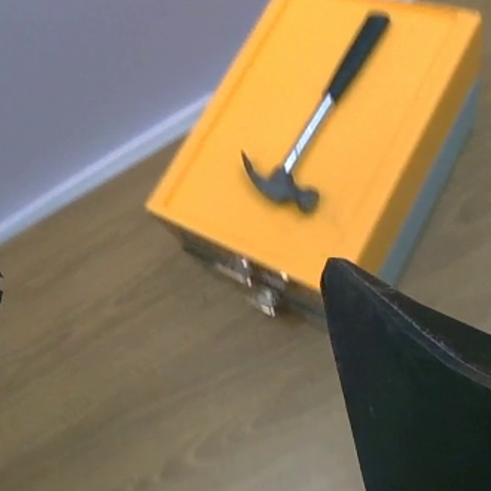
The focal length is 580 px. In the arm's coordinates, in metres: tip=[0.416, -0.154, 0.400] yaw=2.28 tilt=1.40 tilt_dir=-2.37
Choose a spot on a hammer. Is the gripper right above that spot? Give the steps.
Hammer: pixel (278, 188)
Going straight down, the gripper lands at: (346, 443)
Offset right in the image ≈ -0.006 m
Offset up in the image ≈ 0.148 m
Image right, in the arm's axes = (cos(yaw), sin(yaw)) = (cos(2.28), sin(2.28)) = (-0.651, 0.759)
Image up, in the arm's axes = (-sin(yaw), cos(yaw)) = (-0.759, -0.651)
Move = offset right × image right + offset up × image up = -0.006 × (-0.651, 0.759) + 0.148 × (-0.759, -0.651) = (-0.108, -0.101) m
Target = tip + move = (0.416, -0.154) + (-0.108, -0.101) = (0.308, -0.255) m
Length of the move = √((-0.108)² + (-0.101)²) = 0.148 m
Lined up (within 0.02 m)? 0.148 ≥ 0.02, so no
